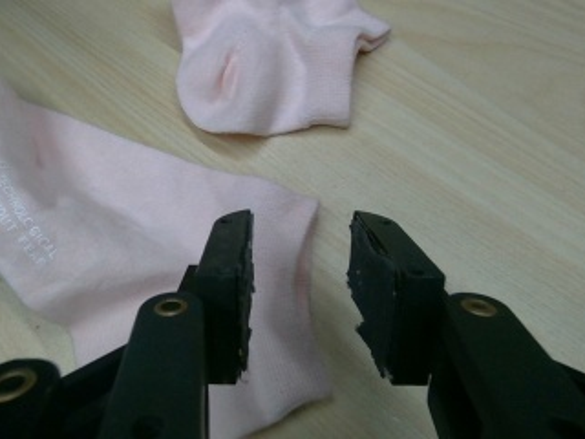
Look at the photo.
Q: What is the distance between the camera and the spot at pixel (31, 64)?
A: 174 mm
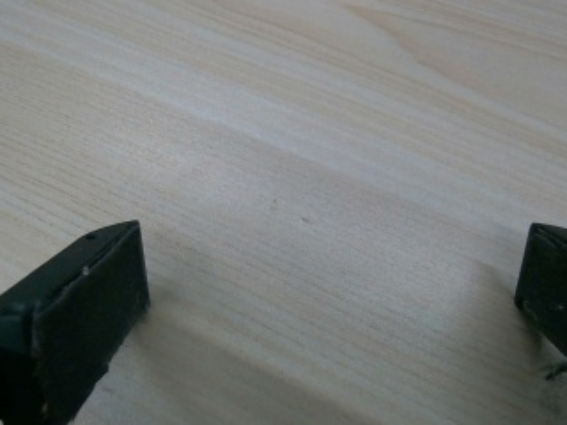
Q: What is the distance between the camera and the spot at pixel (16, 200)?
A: 115 mm
